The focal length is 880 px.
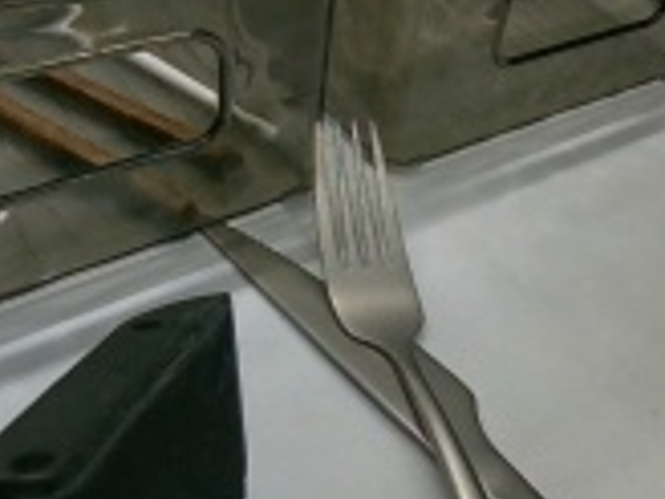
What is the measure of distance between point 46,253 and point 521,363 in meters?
0.118

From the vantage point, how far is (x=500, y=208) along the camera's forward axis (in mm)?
269

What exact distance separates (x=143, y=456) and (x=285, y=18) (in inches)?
6.22

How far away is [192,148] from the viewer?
0.228 meters

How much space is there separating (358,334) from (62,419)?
0.151 metres

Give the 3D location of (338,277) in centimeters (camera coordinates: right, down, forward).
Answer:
(0.3, 0.8, 23.6)

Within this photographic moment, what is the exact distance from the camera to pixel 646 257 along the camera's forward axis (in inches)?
10.16

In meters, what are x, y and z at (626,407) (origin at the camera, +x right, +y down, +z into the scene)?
(0.075, 0.041, 0.215)

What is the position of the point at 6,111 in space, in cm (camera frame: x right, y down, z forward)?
(-8.9, -3.8, 26.9)

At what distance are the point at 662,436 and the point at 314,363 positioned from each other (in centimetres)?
8.9

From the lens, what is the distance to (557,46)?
10.99 inches

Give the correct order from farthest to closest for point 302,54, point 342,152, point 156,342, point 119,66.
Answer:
point 119,66, point 342,152, point 302,54, point 156,342

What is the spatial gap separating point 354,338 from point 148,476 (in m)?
0.147

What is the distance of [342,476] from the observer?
197mm

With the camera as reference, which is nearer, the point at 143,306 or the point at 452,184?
the point at 143,306

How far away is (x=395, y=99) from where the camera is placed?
25.7cm

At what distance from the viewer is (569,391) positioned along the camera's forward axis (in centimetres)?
21.9

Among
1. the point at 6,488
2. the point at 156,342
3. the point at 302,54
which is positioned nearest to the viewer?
the point at 6,488

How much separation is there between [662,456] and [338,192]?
11.2 cm

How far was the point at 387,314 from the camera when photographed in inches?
9.05

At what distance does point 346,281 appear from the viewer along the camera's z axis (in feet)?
0.773

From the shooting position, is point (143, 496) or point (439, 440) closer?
point (143, 496)

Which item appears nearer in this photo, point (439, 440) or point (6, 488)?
point (6, 488)
